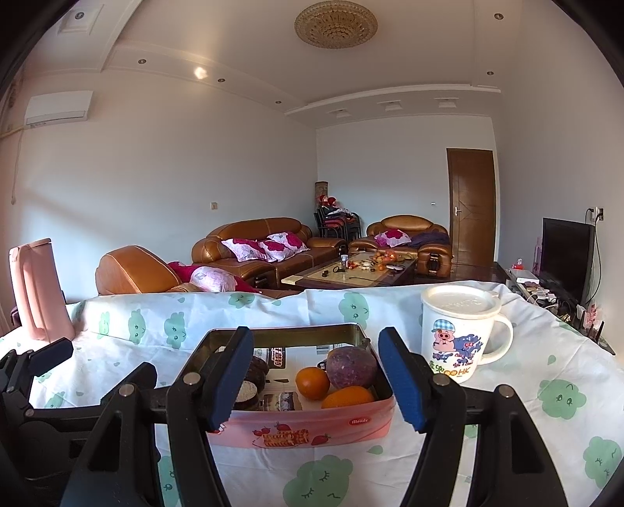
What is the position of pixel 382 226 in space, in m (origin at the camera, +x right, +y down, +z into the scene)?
(1.145, -0.713, 3.895)

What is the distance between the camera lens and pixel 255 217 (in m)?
3.36

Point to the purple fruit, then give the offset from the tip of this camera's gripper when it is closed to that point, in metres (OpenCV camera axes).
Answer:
(351, 367), offset (0.032, 0.052, 0.071)

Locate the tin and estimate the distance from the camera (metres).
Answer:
[312, 429], 0.157 metres

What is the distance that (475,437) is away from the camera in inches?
5.33

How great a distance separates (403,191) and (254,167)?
256.8 cm

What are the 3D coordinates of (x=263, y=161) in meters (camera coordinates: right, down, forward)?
(-0.801, -1.659, 3.382)

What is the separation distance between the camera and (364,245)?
3509mm

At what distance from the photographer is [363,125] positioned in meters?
3.99

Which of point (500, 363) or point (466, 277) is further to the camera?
point (466, 277)

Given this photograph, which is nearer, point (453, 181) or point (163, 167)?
point (163, 167)

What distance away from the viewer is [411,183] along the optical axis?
3.84 metres

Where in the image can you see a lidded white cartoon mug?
[460, 332]

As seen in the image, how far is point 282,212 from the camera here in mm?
3844

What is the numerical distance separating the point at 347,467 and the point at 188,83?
11.466 feet

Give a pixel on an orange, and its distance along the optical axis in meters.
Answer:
(312, 382), 0.216 meters

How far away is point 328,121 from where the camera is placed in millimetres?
4082

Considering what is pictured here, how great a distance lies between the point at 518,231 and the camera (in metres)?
2.38

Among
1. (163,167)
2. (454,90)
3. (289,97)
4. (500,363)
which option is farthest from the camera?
(289,97)

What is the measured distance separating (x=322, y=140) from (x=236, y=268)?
3646 mm

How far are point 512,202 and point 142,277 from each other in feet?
14.03
